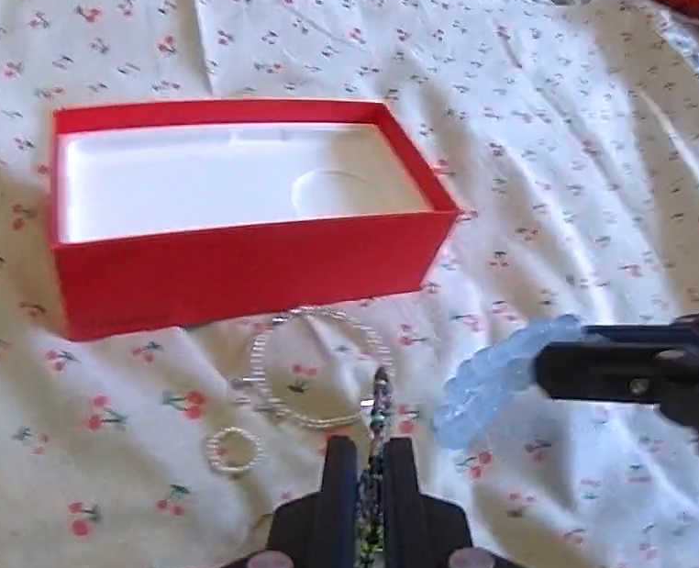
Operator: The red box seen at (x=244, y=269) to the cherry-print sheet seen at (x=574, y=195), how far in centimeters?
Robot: 26.9
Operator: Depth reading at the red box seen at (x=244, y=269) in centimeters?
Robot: 23.2
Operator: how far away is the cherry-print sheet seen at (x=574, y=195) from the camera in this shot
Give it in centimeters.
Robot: 39.0
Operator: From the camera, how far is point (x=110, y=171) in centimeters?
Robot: 24.2
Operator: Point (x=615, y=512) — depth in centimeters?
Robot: 23.0
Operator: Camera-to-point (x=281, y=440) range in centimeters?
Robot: 22.7
